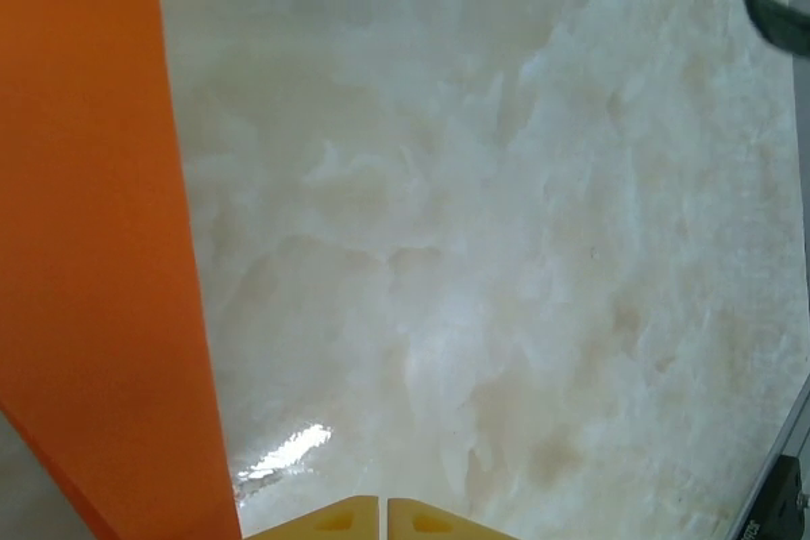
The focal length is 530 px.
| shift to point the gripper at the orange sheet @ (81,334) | Left: 5.1 cm, up: 3.2 cm. |
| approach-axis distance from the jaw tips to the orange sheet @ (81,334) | 0.9 cm. |
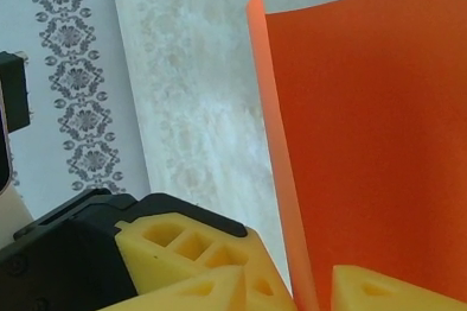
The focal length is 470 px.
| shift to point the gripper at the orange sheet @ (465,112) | Right: 4.3 cm, up: 2.3 cm. |
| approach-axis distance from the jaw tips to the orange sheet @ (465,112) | 3.3 cm. |
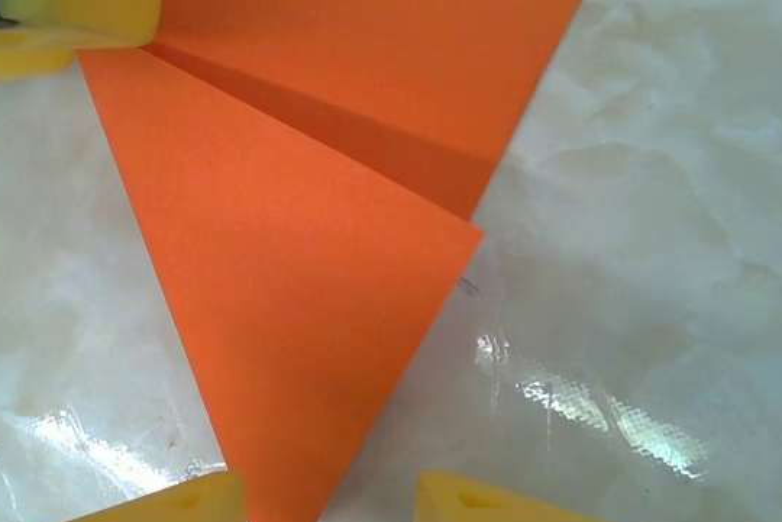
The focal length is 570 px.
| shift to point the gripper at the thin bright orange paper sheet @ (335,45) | Right: 0.1 cm, up: 6.4 cm. |
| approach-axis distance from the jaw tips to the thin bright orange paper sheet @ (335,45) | 8.1 cm. |
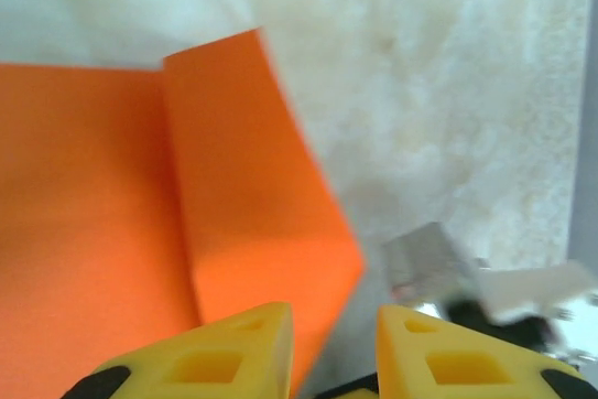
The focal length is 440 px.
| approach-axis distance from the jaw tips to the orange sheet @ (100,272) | 2.3 cm. |
